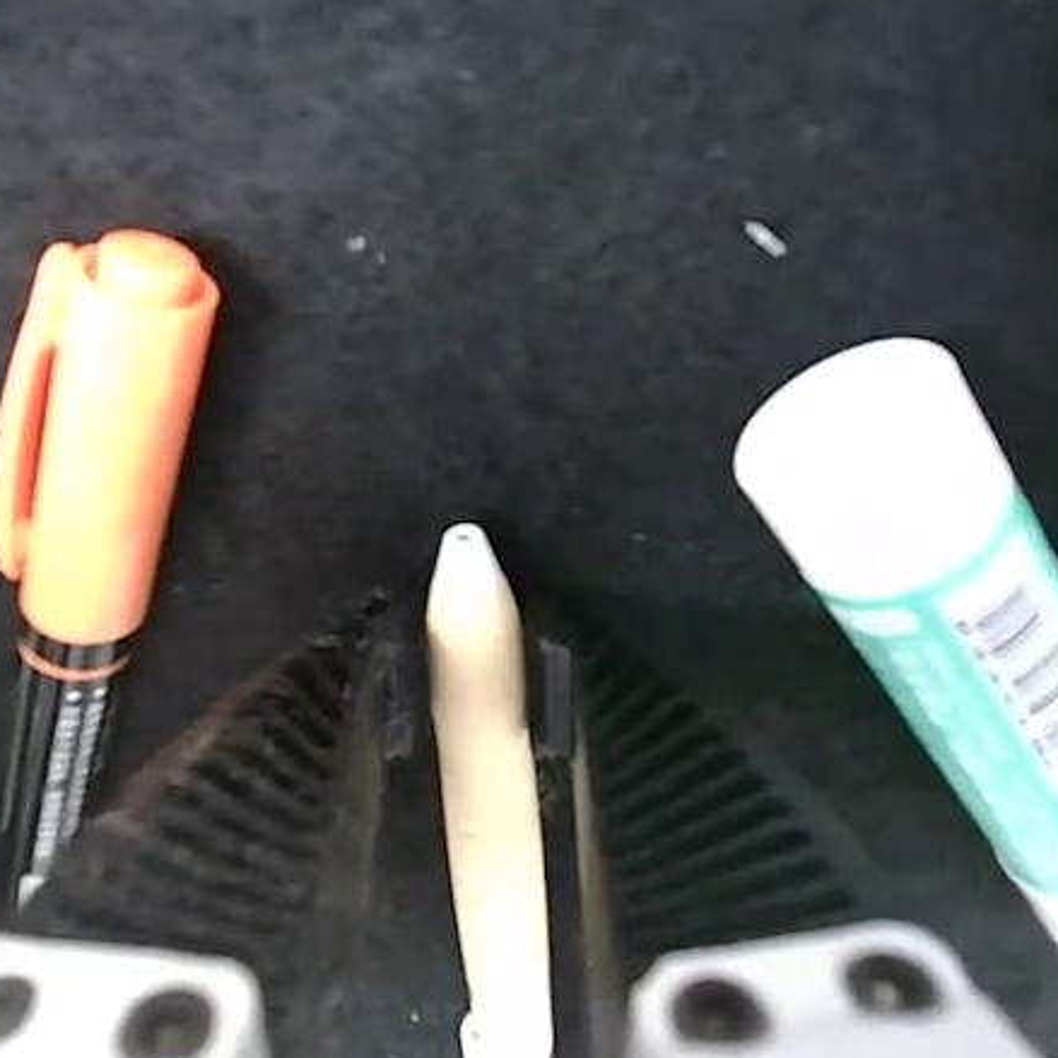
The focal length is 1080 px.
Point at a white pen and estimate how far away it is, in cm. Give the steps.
Position in the image: (492, 832)
Opposite edges: (445, 802), (536, 794)
Size in pixels = sqrt((536 - 445)^2 + (802 - 794)^2) = 91 px
Actual size: about 1.1 cm
Depth = focal length * actual size / size in pixels = 1080 * 1.1 / 91 = 13.1 cm
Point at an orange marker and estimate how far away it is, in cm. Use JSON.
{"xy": [102, 379], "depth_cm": 9.1}
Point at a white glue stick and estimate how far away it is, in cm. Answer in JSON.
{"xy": [873, 468], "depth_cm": 8.5}
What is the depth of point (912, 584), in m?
0.088
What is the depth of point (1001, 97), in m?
0.083
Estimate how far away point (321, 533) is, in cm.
10.9
